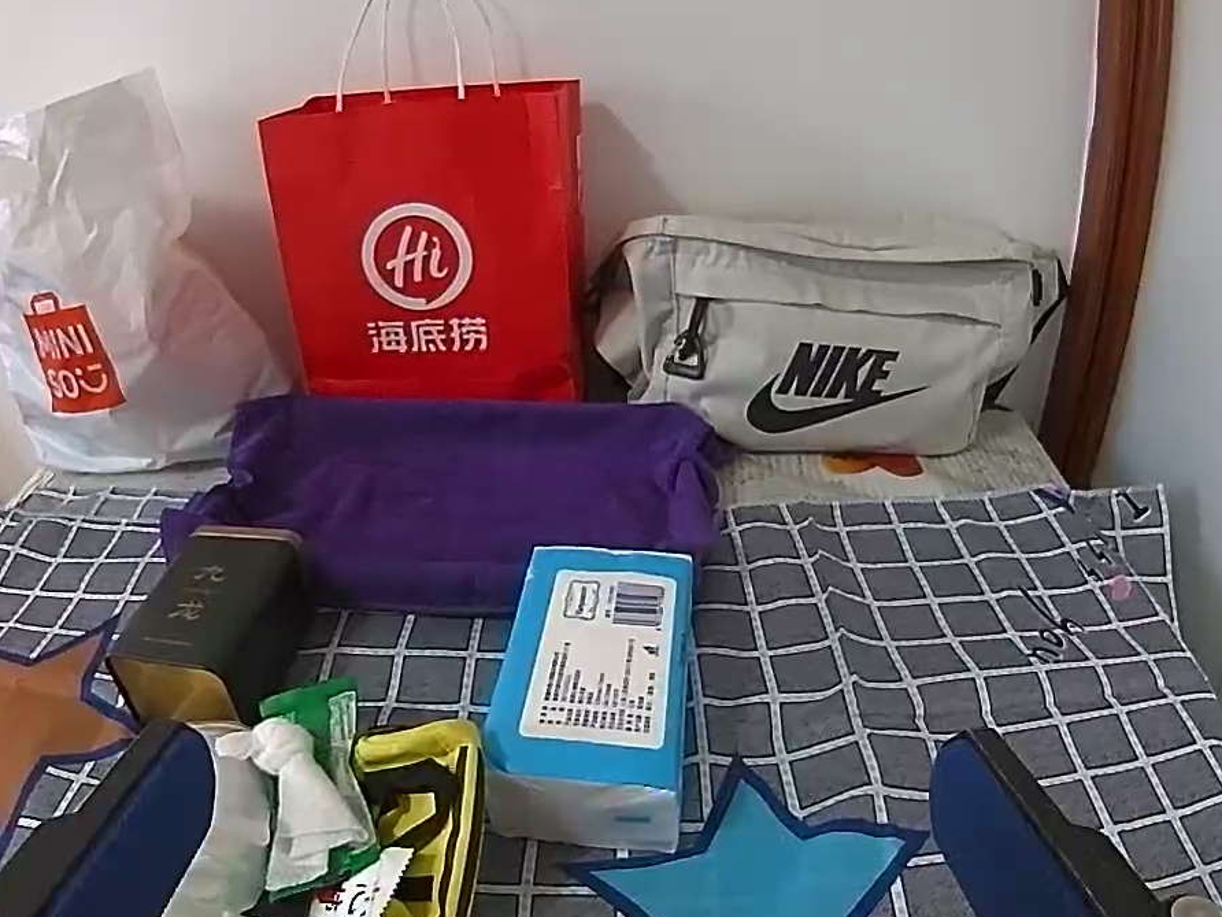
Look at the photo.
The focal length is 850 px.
Pick the farther one: the blue tissue pack or the grey Nike pouch.
Answer: the grey Nike pouch
camera to the red bag at pixel [430, 232] distance pls
Answer: around 60 cm
The blue tissue pack: how wide?
Answer: around 9 cm
